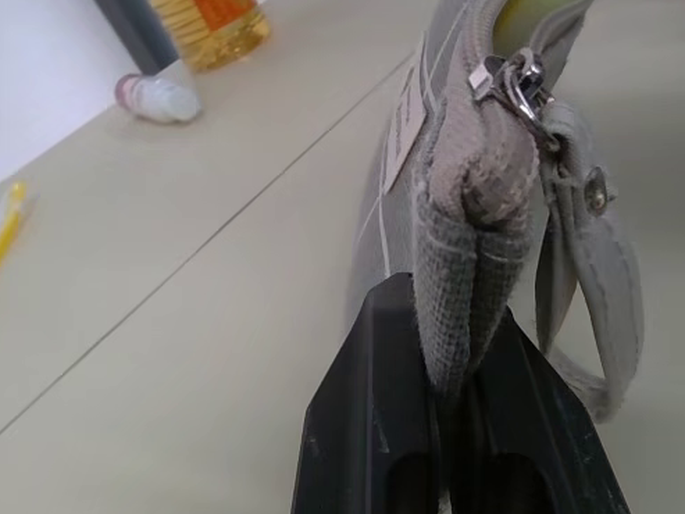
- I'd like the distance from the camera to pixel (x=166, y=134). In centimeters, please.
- 46.6 cm
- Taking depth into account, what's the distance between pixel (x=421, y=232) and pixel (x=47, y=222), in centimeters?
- 42.1 cm
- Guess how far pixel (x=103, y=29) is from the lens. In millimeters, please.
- 840 mm
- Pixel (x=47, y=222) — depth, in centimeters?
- 41.5 cm
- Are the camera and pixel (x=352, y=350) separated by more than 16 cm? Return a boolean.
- false
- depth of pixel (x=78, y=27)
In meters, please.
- 0.813 m
